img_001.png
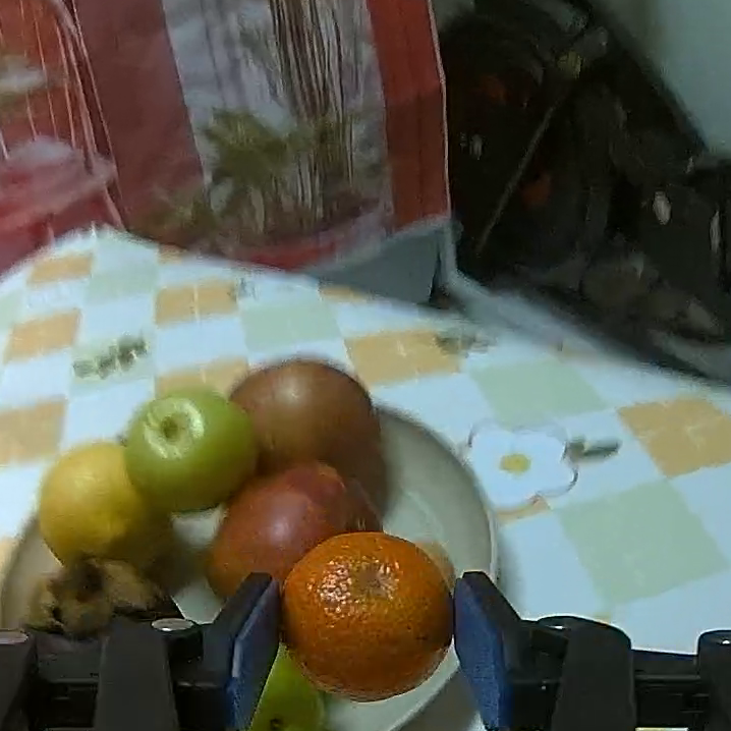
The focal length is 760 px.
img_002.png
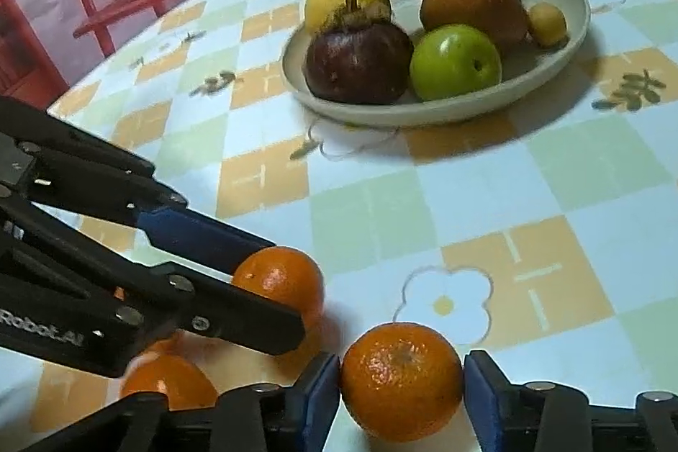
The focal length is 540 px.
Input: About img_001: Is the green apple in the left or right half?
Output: left
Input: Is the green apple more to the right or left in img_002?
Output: right
